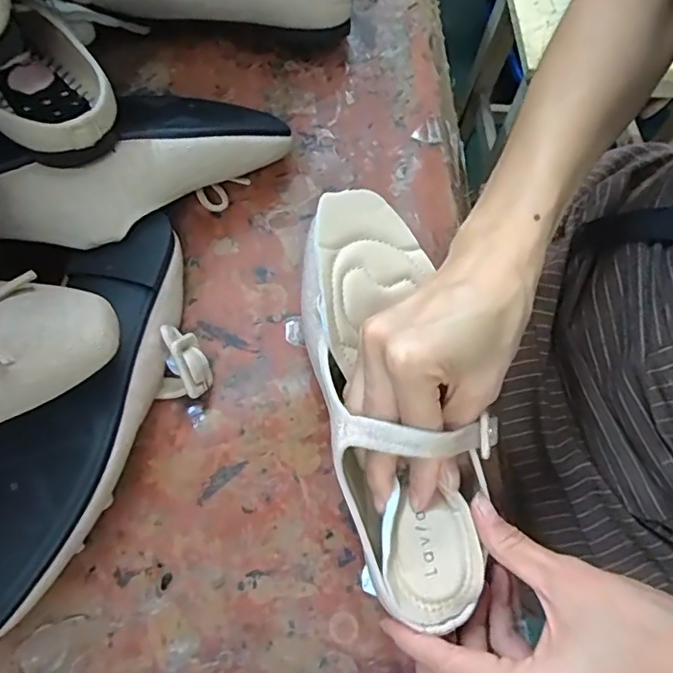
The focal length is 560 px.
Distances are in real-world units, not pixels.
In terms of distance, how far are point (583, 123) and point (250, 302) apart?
8.60 inches

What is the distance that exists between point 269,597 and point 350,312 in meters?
0.160

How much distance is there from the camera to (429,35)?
46.1 cm

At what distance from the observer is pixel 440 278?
0.281 metres

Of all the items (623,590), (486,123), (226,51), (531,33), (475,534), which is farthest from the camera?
(486,123)

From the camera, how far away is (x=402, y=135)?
0.419 m

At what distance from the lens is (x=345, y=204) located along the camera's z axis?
1.058 feet

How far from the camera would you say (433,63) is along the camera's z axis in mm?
448

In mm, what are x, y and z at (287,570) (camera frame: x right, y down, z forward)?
(-27, 128, 305)

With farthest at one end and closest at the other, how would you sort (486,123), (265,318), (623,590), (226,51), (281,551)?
(486,123) > (226,51) > (265,318) > (281,551) > (623,590)

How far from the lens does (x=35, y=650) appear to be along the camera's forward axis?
28.3 centimetres

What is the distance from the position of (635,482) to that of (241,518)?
25.4 cm

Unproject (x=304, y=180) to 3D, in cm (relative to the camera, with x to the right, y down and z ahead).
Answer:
(-2.3, -11.2, 40.2)

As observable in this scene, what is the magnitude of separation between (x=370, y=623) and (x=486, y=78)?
982 mm

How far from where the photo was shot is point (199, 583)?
299 mm

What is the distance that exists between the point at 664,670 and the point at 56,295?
0.327 meters

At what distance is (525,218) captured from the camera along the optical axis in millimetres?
280

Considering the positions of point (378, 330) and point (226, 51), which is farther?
point (226, 51)

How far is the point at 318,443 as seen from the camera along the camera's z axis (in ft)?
1.091

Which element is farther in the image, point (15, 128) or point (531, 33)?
point (531, 33)

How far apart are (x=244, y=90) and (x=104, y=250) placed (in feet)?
0.601

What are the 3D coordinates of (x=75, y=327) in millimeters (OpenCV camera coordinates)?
(-130, -4, 277)

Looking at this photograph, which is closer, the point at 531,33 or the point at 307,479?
the point at 307,479
